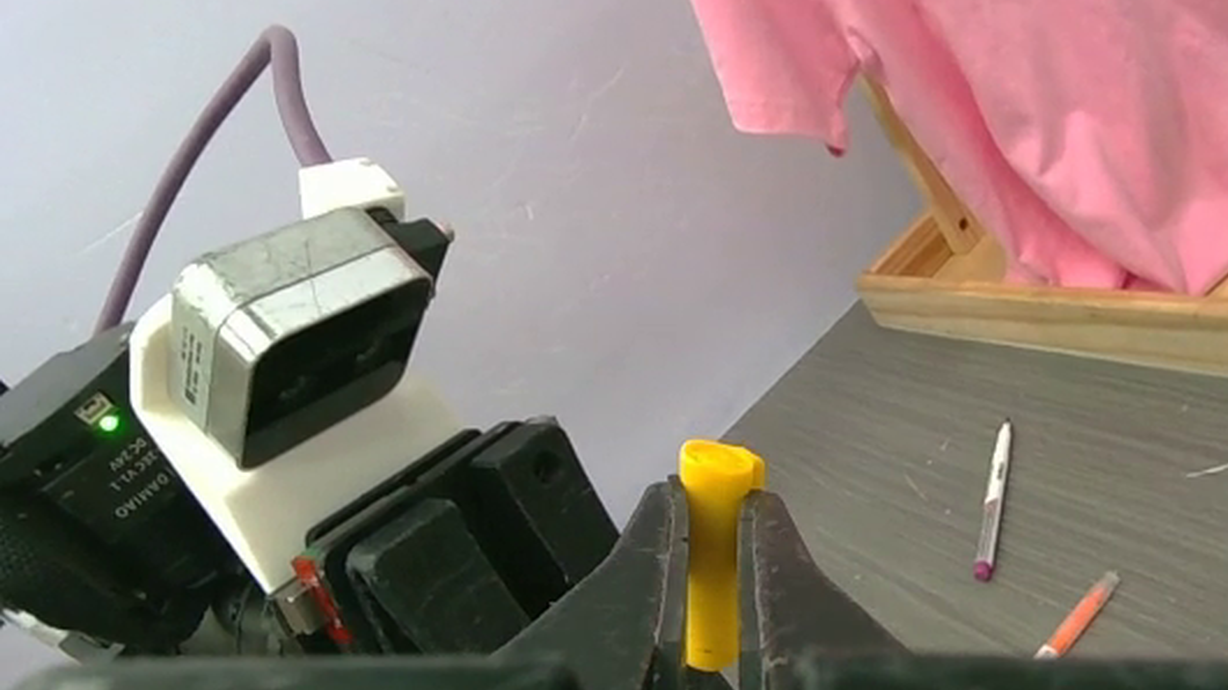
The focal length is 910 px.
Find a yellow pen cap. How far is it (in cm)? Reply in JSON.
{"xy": [719, 471], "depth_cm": 13.8}
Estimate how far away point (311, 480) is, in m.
0.190
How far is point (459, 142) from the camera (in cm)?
74.0
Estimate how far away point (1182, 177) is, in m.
0.590
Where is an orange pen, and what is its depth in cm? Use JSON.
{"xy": [1090, 607], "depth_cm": 47.1}
